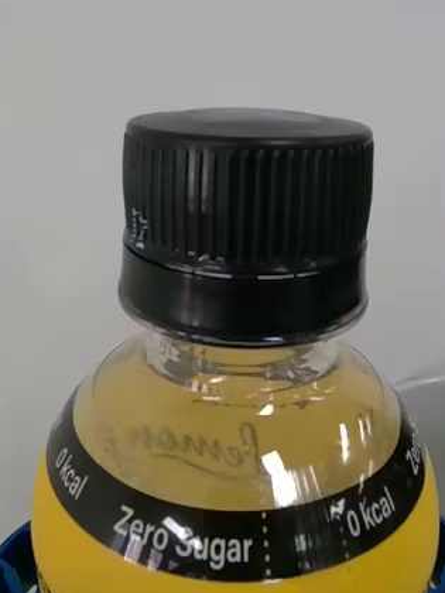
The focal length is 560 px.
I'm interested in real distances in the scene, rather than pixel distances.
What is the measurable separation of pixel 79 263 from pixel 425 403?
0.294 metres

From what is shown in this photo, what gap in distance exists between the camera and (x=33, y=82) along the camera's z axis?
248 millimetres

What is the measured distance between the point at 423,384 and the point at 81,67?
0.325m

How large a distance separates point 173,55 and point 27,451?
0.210 meters

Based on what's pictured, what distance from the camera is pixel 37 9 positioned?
0.243 metres

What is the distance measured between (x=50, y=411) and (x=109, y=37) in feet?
0.599

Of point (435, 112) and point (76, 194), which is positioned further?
point (435, 112)

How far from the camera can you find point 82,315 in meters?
0.275

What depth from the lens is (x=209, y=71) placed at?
0.283 m

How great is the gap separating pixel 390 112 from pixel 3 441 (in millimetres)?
282

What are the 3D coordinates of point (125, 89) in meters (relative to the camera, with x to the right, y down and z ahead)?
(-0.046, -0.098, 0.266)

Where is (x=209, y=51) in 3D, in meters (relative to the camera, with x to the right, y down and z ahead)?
(-0.006, -0.123, 0.280)

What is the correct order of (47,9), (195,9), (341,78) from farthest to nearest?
(341,78) > (195,9) > (47,9)

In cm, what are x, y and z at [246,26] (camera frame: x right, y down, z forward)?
(1.2, -13.8, 28.5)

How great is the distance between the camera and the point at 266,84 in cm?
29.6

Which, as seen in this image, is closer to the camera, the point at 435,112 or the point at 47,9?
the point at 47,9

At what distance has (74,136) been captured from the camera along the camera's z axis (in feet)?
0.845

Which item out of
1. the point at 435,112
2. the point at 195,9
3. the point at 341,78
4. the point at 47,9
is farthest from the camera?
the point at 435,112

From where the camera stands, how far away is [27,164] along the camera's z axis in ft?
0.821

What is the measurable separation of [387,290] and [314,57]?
0.518ft

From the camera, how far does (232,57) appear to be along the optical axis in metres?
0.286

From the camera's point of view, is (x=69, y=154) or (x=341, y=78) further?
(x=341, y=78)

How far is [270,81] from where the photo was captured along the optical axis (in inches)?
11.68
